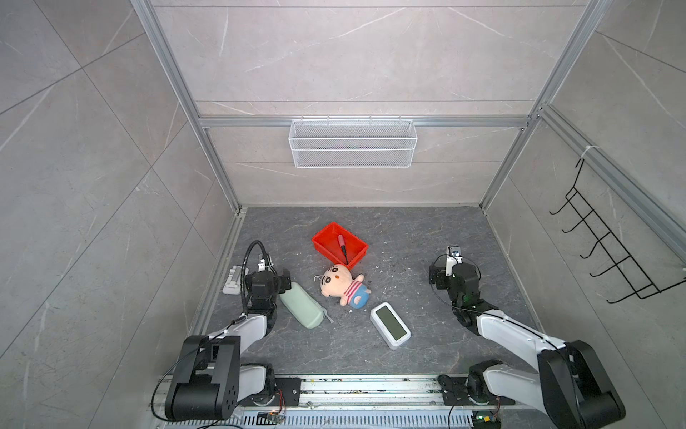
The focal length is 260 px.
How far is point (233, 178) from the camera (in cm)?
115.6
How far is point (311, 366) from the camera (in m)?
0.798
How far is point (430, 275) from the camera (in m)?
0.833
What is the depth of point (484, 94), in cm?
89.2
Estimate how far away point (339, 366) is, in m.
0.798
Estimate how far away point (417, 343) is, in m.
0.840
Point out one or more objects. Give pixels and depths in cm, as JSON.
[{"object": "white digital clock", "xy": [395, 333], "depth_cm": 81.7}]
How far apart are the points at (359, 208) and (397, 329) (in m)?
0.584
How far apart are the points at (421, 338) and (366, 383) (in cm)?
22.3
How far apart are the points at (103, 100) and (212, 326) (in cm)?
69.1
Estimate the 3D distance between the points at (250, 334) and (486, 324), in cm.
53.6
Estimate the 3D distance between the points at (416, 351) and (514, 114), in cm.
89.3
